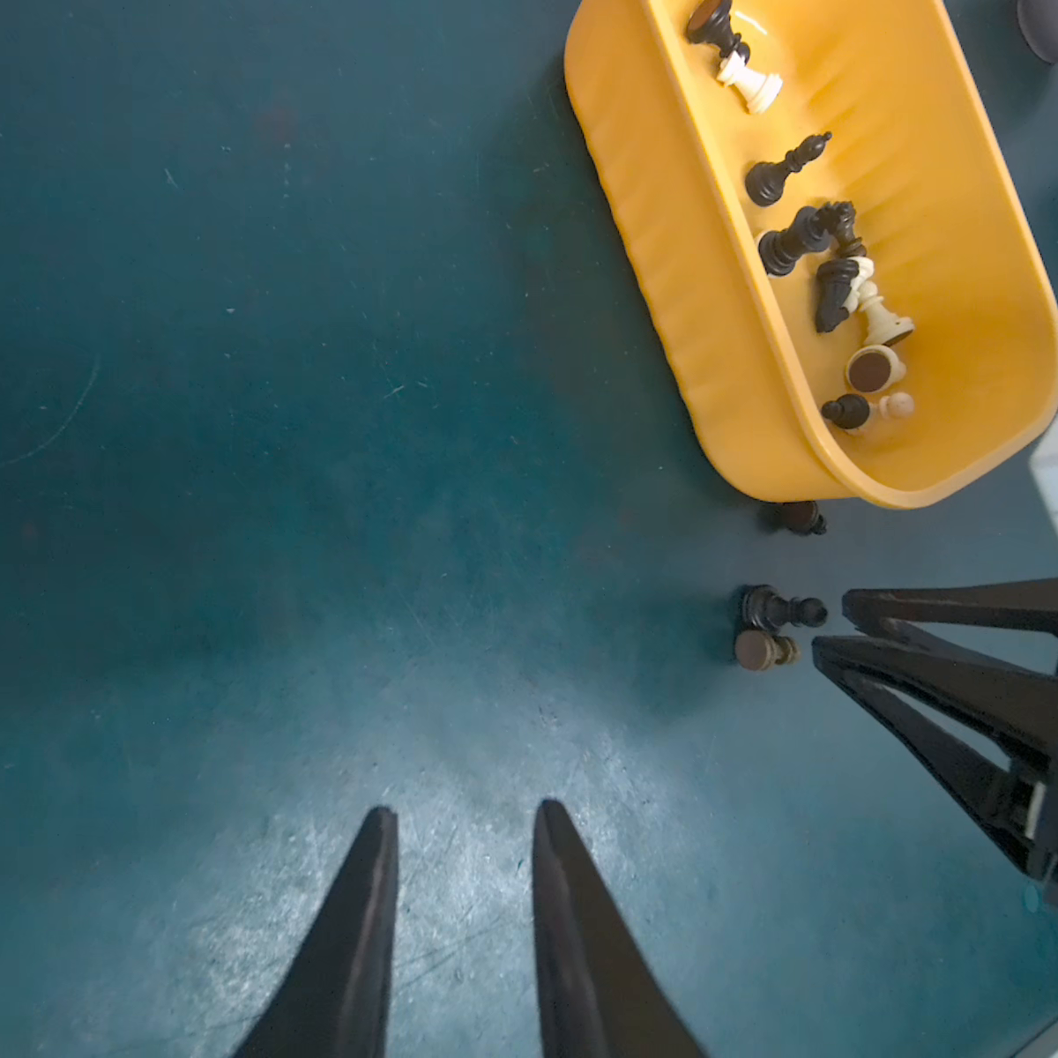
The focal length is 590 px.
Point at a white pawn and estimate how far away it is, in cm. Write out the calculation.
Position in the image: (756, 85)
Opposite edges: (720, 65), (774, 100)
Span in pixels = √((774 − 720)² + (100 − 65)²) = 64 px
Physical span ≈ 3.1 cm
Depth = focal length × physical span ÷ span in pixels = 590 × 3.1 ÷ 64 = 28.6 cm
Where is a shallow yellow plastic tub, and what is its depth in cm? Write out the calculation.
Position in the image: (873, 71)
Opposite edges: (645, 294), (1002, 159)
Span in pixels = √((1002 − 645)² + (294 − 159)²) = 382 px
Physical span ≈ 16.5 cm
Depth = focal length × physical span ÷ span in pixels = 590 × 16.5 ÷ 382 = 25.5 cm
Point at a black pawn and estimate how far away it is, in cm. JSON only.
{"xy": [767, 178], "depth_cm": 27.9}
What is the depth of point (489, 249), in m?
0.235
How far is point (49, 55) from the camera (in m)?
0.188
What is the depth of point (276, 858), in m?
0.180
